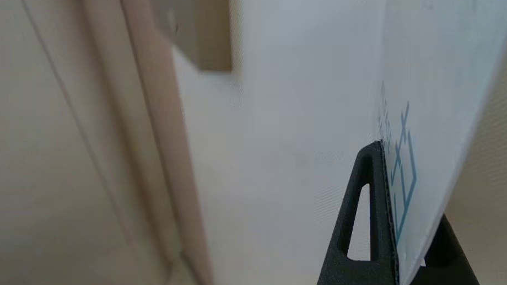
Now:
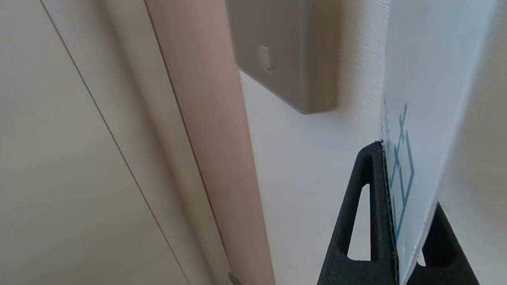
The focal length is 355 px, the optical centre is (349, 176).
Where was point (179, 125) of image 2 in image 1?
[141, 95]
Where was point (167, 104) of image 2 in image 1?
[130, 73]
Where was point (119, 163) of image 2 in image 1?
[73, 122]
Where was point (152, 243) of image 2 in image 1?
[101, 206]
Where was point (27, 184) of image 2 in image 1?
out of view
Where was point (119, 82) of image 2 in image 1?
[80, 44]
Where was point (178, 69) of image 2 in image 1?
[141, 40]
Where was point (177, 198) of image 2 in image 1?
[132, 166]
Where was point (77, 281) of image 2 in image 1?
[18, 234]
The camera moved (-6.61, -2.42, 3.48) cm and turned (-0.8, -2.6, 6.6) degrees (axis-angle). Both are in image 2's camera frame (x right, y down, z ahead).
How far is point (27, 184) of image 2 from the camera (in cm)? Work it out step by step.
In image 1: out of view, so can't triangulate
Estimated depth ≈ 46.7 cm
